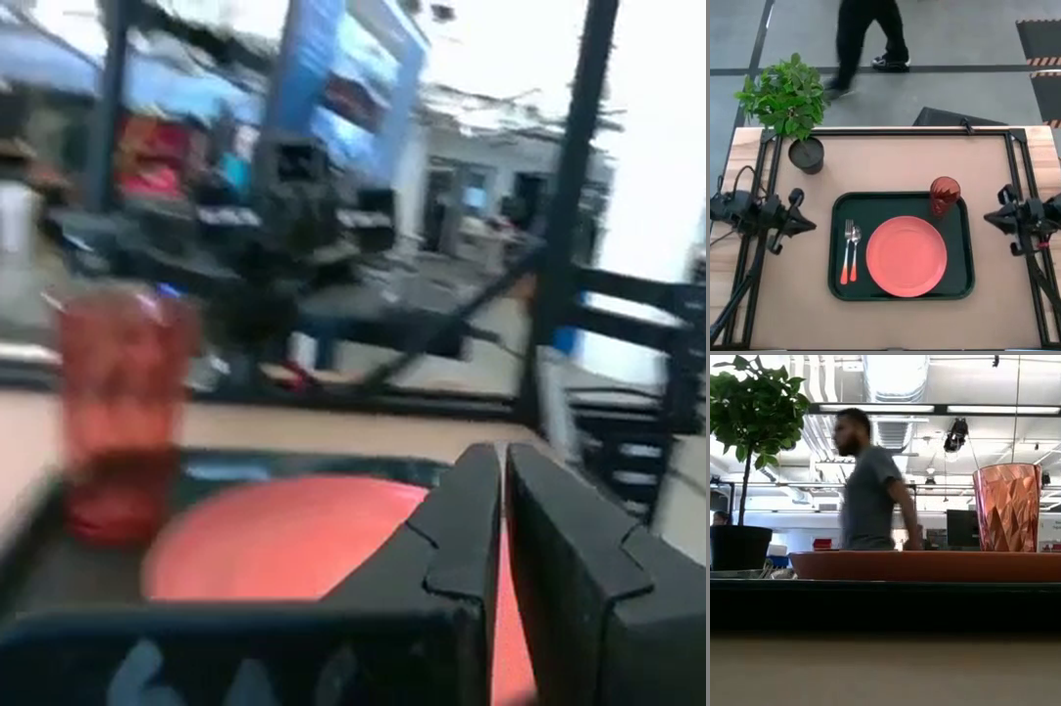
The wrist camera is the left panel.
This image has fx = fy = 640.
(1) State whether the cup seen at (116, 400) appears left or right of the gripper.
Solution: Left
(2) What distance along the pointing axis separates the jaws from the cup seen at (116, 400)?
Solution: 10.5 in
